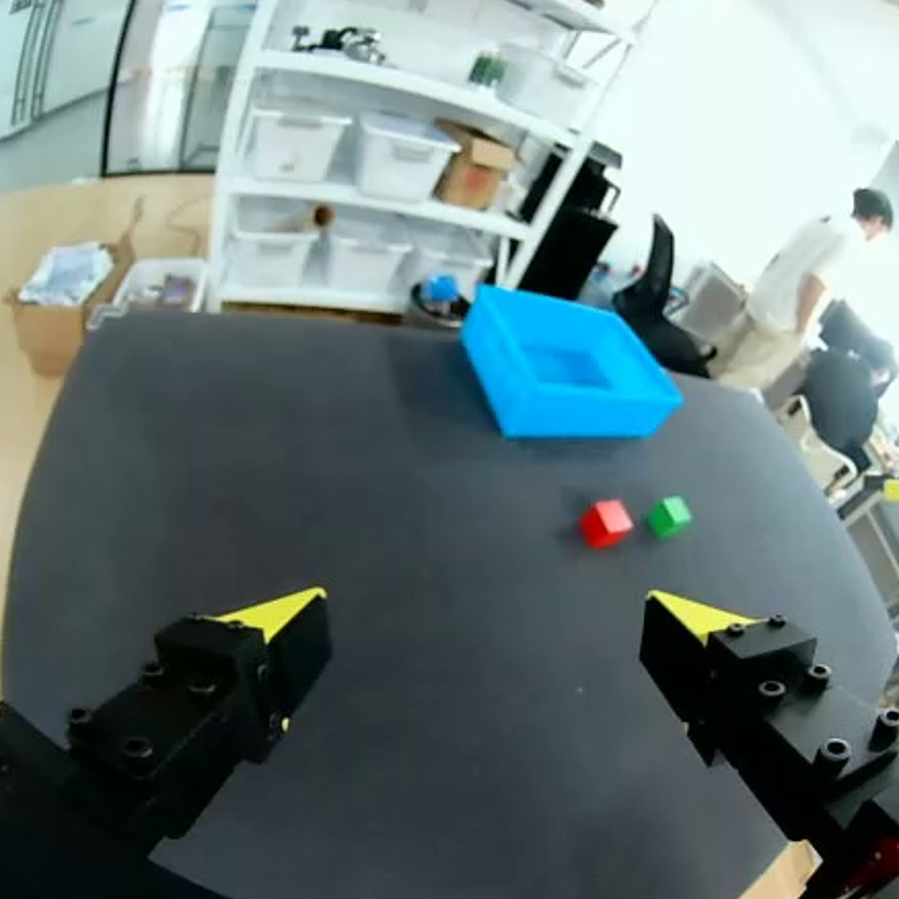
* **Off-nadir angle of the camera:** 45°
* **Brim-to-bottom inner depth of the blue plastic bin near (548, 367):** 6.7 cm
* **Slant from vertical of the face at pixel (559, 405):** 3°
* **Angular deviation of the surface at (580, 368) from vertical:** 86°
